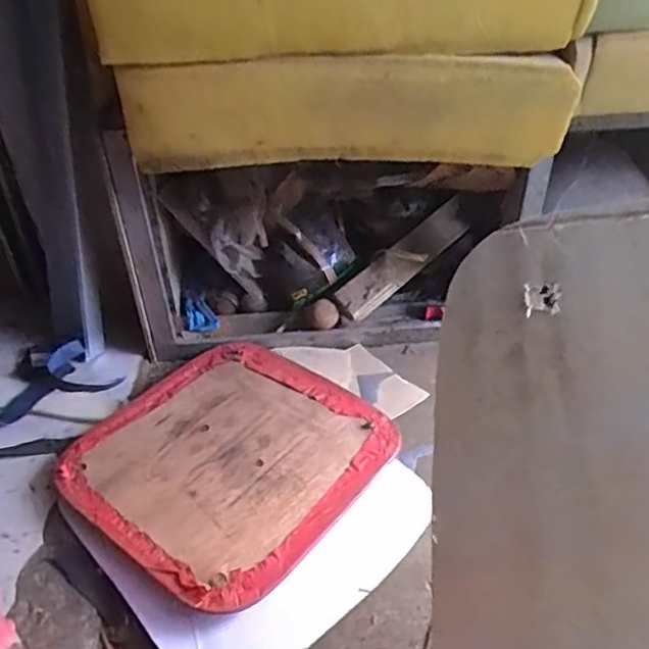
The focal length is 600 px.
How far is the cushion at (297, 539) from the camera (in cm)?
79.1
